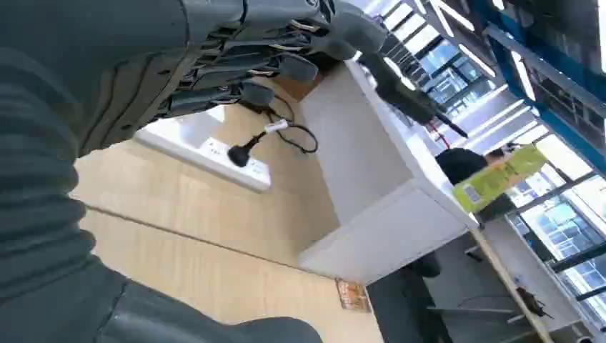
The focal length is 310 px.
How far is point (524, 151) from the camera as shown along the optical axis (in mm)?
515
